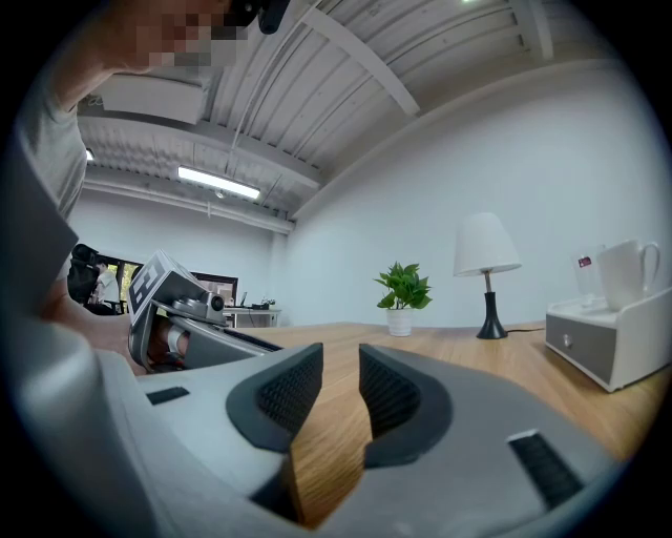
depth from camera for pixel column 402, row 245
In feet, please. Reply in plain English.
It's roughly 4.4 ft from the lens.
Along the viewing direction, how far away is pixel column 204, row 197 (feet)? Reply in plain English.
It's about 8.1 ft away.
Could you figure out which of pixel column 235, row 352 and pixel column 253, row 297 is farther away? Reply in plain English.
Pixel column 253, row 297 is further away.
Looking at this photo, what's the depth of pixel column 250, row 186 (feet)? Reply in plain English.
Roughly 6.7 ft from the viewpoint.
